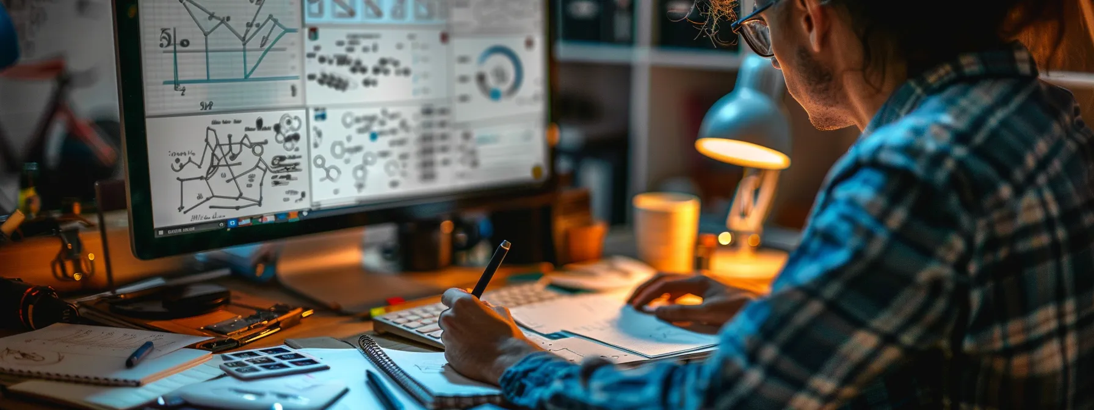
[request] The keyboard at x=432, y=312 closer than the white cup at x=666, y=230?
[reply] yep
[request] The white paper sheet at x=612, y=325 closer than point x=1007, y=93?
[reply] nope
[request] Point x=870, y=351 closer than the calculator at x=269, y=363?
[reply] yep
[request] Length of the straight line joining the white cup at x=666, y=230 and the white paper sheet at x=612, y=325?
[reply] 339 mm
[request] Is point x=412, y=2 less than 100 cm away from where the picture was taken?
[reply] nope
